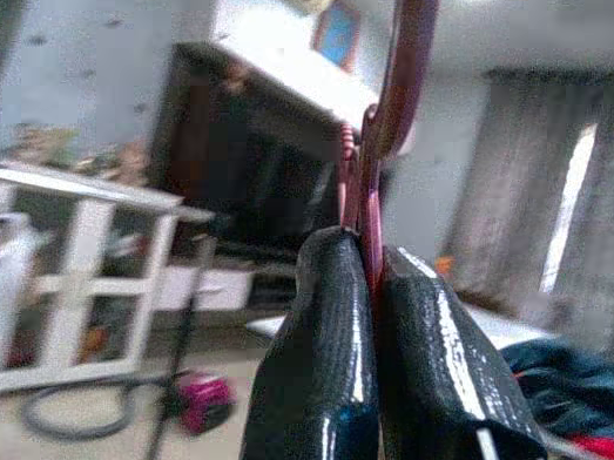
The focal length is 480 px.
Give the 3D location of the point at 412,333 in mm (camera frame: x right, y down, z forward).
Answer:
(15, 14, 65)

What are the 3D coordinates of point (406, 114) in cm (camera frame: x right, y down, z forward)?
(1.6, -1.8, 7.4)

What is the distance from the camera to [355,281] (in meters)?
0.072

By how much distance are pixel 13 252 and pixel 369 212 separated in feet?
2.992

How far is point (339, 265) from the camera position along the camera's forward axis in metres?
0.075

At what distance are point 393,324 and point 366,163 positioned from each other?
1.22 inches

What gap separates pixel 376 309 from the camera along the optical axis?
0.249ft

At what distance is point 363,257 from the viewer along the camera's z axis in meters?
0.083

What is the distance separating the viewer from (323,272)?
0.075 m

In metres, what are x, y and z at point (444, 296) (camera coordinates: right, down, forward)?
(0.021, 0.010, 0.072)

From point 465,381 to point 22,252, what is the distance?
3.119 ft

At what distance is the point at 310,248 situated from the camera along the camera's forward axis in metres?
0.084

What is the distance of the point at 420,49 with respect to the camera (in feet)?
0.218

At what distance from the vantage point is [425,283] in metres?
0.074

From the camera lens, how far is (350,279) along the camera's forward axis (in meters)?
0.072
